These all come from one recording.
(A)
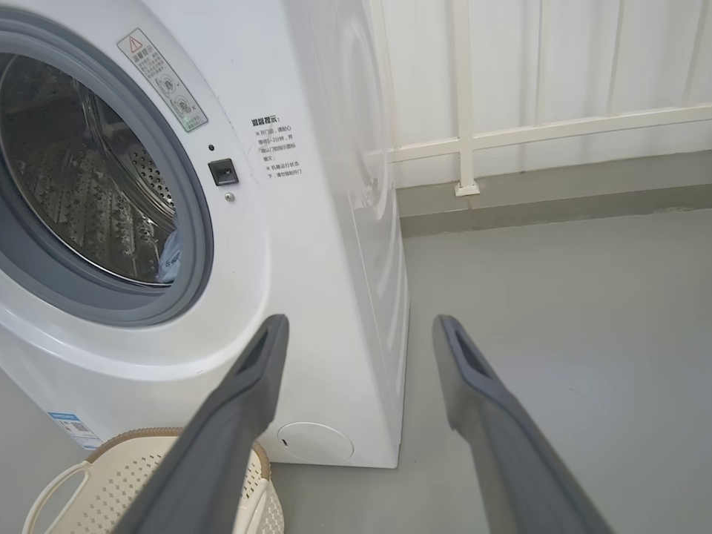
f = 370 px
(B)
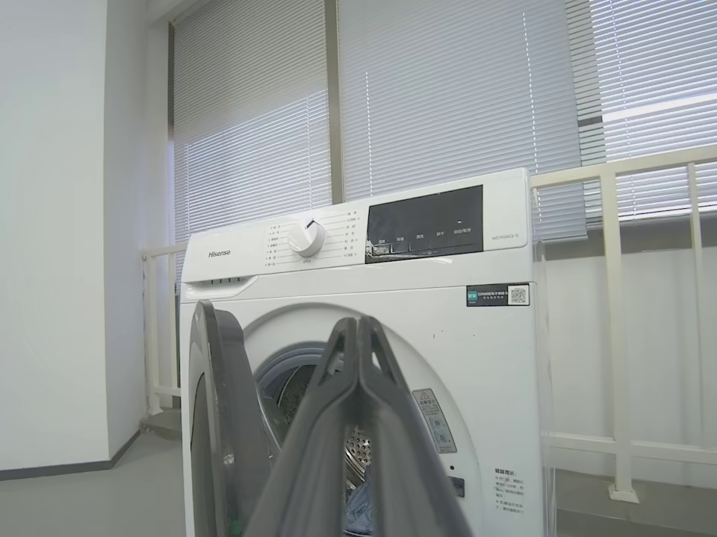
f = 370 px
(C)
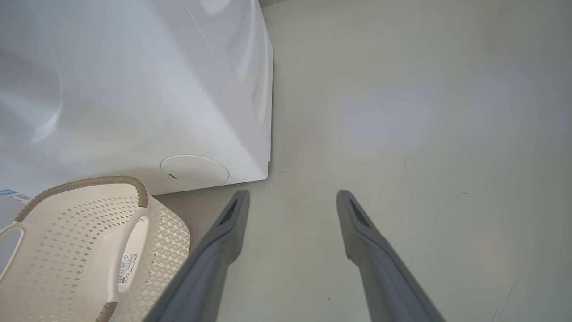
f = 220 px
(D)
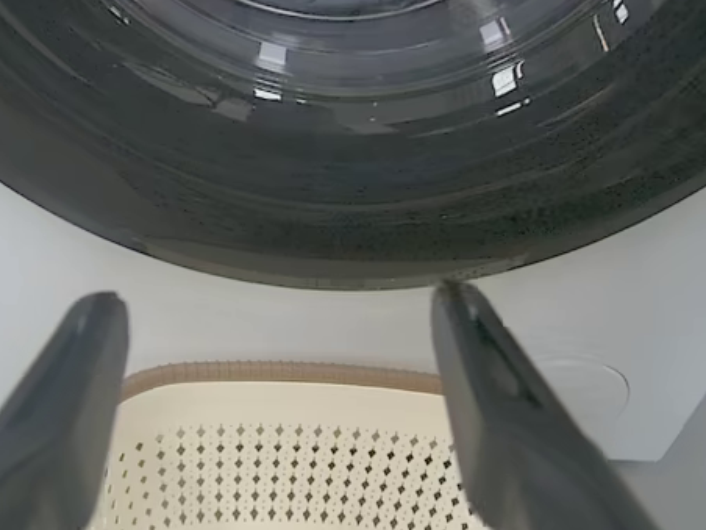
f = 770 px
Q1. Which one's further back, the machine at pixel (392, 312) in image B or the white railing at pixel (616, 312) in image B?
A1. The white railing.

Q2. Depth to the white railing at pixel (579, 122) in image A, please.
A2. Looks like 0.987 metres.

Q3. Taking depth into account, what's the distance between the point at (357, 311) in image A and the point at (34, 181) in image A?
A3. I get 0.485 metres.

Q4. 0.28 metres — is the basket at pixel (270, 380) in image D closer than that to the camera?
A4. nope

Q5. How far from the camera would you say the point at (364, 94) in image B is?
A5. Around 1.279 metres.

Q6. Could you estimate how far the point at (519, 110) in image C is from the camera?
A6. 0.362 metres, roughly.

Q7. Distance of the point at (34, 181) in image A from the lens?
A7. 0.476 metres, roughly.

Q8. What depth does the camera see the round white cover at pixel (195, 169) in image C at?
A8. The round white cover at pixel (195, 169) in image C sits about 0.353 metres away.

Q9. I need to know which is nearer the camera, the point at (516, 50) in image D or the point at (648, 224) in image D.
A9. The nearer one is the point at (516, 50) in image D.

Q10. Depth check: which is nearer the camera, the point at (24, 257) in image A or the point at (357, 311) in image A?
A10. The point at (357, 311) in image A is closer to the camera.

